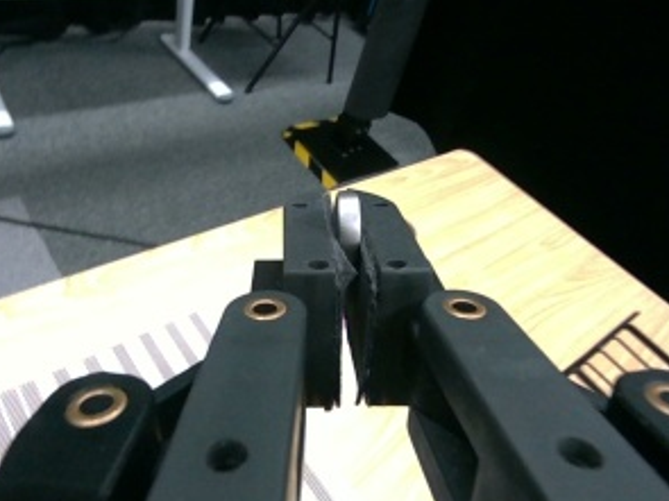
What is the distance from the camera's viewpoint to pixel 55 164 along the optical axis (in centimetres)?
143.7

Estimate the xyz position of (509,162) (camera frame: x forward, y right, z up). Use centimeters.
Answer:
(133.2, 46.1, 23.5)

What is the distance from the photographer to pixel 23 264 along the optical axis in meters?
1.182

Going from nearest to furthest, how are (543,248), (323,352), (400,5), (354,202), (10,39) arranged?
(323,352)
(354,202)
(543,248)
(400,5)
(10,39)

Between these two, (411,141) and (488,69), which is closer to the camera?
(488,69)

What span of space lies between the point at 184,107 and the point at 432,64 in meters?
0.903

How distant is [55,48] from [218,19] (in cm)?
77.8

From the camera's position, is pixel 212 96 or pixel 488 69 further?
pixel 212 96

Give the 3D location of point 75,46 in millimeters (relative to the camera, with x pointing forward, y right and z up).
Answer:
(1923, -1045, 826)

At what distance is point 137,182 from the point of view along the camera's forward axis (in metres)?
1.473

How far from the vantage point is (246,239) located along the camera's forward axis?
506mm

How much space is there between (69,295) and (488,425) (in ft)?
1.384

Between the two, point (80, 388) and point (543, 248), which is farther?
point (543, 248)

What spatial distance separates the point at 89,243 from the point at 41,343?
3.283 feet

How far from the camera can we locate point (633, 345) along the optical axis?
1.835 feet

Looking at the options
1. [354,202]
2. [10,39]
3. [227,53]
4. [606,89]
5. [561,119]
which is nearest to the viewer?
[354,202]

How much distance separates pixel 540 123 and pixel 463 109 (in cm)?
26.9

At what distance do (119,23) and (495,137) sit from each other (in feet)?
5.535

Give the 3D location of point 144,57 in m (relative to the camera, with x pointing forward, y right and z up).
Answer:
(1.992, -0.790, 0.799)

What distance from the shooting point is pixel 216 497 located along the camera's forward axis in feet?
0.149

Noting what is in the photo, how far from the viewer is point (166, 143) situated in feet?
5.365

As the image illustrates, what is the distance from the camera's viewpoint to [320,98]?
2130 millimetres

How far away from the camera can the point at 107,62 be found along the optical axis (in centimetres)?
189.6
